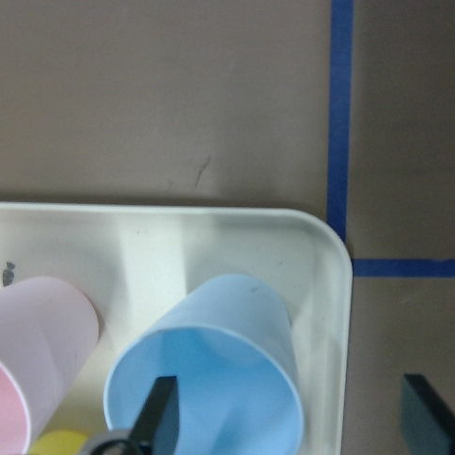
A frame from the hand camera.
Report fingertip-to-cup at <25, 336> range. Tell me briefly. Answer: About 11.6 centimeters straight-line.
